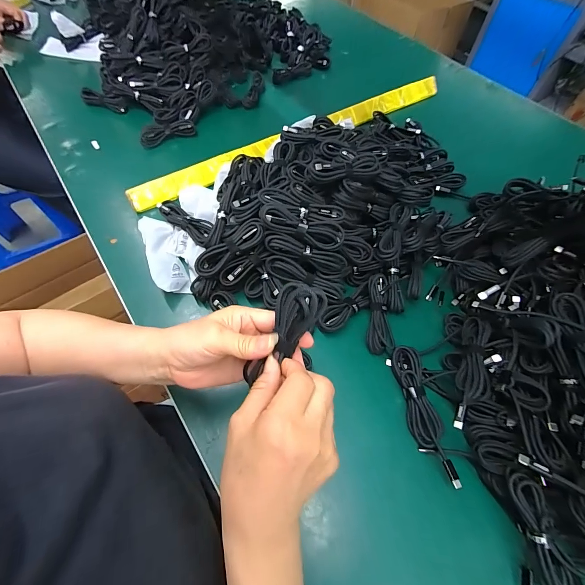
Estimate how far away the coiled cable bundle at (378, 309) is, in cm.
41.7
